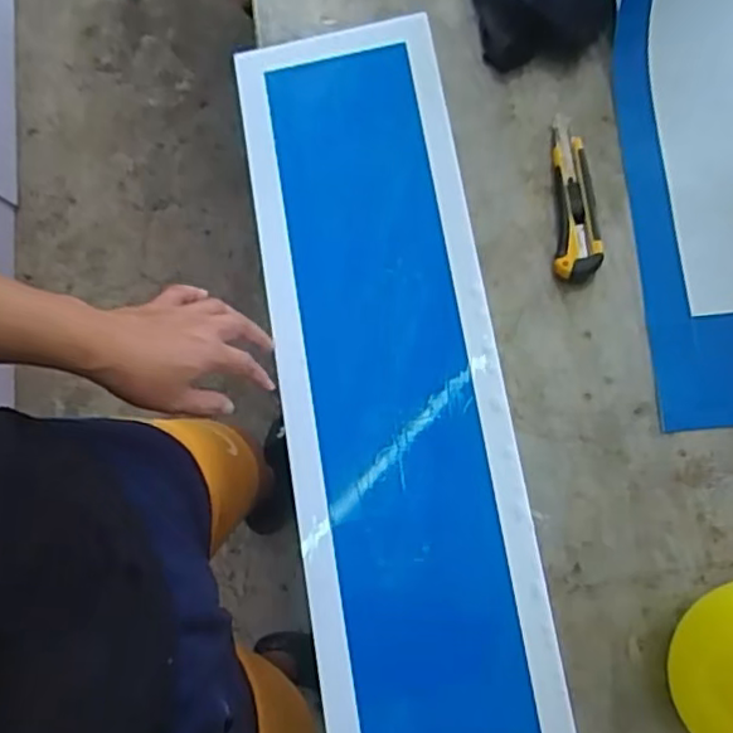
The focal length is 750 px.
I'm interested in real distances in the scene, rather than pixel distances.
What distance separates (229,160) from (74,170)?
0.33 meters

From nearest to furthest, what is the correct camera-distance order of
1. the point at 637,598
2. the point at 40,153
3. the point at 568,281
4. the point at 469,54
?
the point at 637,598, the point at 568,281, the point at 469,54, the point at 40,153

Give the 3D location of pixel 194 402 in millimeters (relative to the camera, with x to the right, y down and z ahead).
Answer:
(-136, 31, 602)

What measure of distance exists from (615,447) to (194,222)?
120.9 centimetres

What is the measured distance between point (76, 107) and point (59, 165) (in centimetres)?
13.9

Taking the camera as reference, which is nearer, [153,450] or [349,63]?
[153,450]

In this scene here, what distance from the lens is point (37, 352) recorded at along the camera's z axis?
1.662 feet

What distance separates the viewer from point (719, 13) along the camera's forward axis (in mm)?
752

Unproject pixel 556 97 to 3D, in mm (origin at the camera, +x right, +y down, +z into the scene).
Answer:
(185, -255, 772)

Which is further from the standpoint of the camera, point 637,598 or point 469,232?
point 469,232

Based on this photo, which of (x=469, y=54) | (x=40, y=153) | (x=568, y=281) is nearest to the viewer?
(x=568, y=281)

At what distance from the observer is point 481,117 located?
2.564 feet

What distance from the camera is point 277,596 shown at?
1.33 metres

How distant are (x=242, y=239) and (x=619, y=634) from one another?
1.25 meters

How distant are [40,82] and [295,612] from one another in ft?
4.26

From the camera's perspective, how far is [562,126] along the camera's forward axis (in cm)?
74.5

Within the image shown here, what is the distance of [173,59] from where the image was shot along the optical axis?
5.739 ft

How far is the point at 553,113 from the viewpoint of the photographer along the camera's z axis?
760mm

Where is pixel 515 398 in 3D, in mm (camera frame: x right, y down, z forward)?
(132, 31, 664)

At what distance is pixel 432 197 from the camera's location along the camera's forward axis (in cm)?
74.7

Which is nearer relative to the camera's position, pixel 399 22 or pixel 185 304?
pixel 185 304

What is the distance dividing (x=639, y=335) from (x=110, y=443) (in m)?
0.46

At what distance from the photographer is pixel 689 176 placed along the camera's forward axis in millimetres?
732
